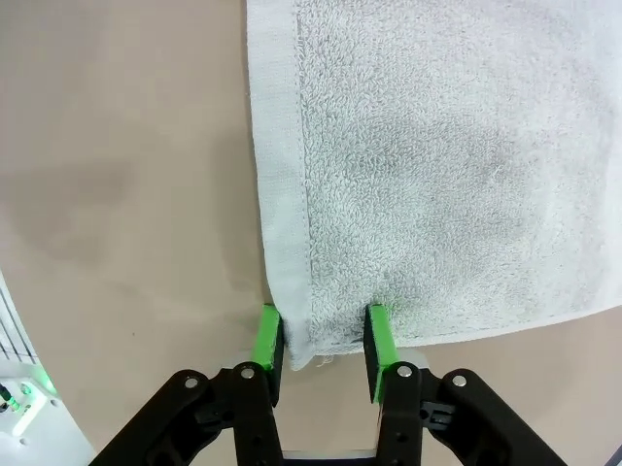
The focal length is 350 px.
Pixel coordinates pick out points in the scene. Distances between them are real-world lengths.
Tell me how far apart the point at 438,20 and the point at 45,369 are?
0.913ft

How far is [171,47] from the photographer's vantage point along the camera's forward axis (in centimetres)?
10.8

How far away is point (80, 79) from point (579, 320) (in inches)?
11.31

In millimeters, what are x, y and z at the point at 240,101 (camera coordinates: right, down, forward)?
(-26, -50, 118)

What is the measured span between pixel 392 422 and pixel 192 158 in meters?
0.11

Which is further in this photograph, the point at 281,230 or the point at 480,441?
the point at 281,230

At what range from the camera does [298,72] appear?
11.5 cm

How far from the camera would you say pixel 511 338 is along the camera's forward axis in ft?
0.54

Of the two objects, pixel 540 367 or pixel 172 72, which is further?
pixel 540 367

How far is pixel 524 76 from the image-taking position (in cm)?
11.5

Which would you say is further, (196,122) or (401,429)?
(196,122)

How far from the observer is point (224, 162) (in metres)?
0.13

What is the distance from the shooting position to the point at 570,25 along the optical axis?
0.10m

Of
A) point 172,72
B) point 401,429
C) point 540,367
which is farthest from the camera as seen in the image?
point 540,367

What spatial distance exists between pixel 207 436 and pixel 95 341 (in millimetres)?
106

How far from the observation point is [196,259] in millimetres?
141

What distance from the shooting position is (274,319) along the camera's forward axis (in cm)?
14.0

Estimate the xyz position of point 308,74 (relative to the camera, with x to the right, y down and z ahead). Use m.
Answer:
(-0.001, -0.059, 0.115)

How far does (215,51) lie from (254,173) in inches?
1.90

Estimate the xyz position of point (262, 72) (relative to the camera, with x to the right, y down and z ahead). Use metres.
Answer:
(-0.017, -0.060, 0.114)

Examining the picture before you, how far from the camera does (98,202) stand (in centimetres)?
12.9

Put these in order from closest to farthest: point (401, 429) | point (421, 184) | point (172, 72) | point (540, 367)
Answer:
point (401, 429), point (172, 72), point (421, 184), point (540, 367)

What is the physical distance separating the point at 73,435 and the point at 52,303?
334 millimetres
